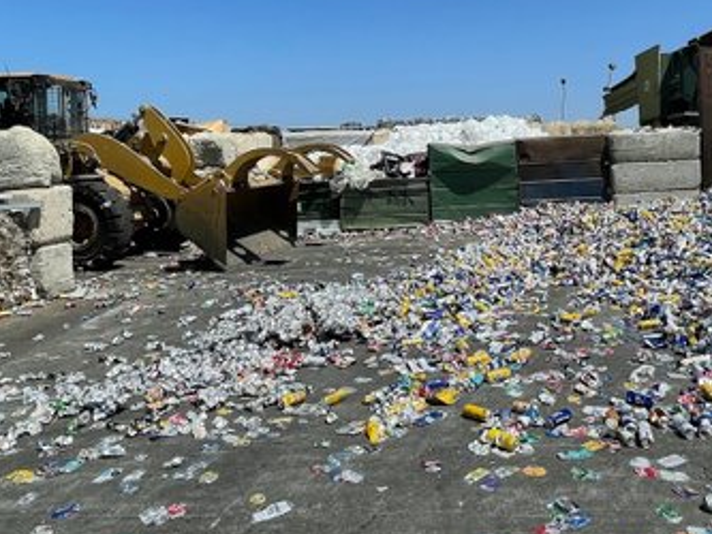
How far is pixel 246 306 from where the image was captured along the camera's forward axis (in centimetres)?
736

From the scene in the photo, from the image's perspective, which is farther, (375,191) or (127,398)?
(375,191)

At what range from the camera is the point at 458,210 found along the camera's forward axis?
14768 mm

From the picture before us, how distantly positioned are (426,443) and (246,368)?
179 centimetres

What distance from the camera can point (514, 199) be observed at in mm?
14589

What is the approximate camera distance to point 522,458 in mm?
3712

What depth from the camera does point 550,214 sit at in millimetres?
12618

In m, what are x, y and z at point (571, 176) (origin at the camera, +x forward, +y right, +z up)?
(14.39, 4.07, 1.71)

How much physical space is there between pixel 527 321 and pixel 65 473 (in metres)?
3.47

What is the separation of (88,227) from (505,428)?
316 inches

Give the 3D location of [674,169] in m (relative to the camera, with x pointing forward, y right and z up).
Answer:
(13.58, 5.74, 1.75)

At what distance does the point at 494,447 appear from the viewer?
3.87 meters

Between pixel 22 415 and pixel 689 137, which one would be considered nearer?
pixel 22 415

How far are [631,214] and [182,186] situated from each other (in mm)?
5925

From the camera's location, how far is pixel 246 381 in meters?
5.17

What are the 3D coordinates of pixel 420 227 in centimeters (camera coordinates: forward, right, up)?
(1465, 122, 75)

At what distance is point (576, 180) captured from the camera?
1436 centimetres

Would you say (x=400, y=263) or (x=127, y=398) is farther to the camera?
(x=400, y=263)

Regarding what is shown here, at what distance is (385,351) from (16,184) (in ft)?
17.0

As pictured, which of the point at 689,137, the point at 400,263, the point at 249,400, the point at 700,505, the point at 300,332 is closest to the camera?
the point at 700,505

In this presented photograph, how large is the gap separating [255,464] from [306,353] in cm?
178

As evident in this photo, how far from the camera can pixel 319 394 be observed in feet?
16.2

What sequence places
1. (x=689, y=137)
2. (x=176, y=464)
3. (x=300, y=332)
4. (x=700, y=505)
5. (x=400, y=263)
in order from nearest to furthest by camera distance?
(x=700, y=505) < (x=176, y=464) < (x=300, y=332) < (x=400, y=263) < (x=689, y=137)
